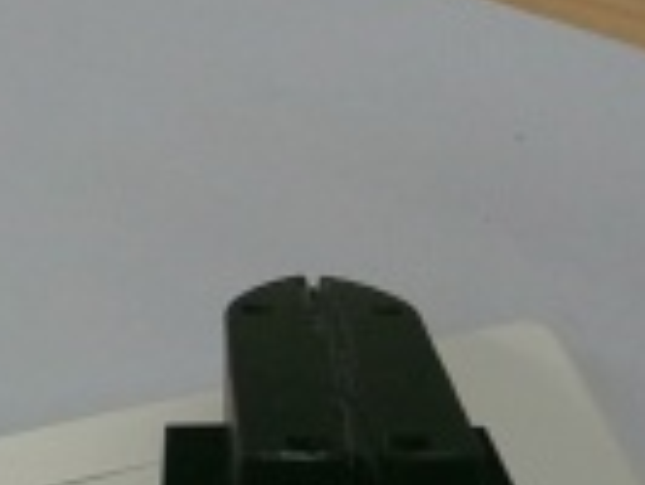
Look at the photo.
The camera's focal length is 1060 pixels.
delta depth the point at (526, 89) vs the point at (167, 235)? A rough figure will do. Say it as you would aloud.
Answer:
three centimetres
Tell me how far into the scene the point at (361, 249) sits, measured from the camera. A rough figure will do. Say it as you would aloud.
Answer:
seventeen centimetres
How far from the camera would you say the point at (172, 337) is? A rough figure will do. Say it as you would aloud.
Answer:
sixteen centimetres
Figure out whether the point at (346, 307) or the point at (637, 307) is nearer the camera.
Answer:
the point at (346, 307)
